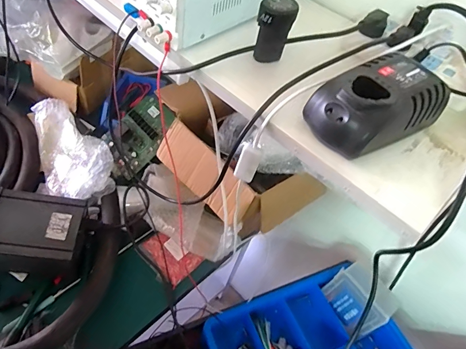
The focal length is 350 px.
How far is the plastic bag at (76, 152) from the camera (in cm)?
83.2
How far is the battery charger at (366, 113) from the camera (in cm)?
39.4
